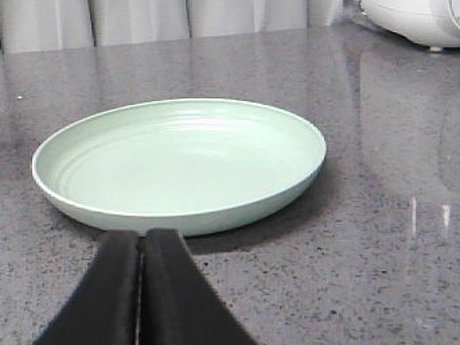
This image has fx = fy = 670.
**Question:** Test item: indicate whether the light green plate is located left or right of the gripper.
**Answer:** right

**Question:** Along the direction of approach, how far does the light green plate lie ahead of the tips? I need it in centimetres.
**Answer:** 32.8 centimetres

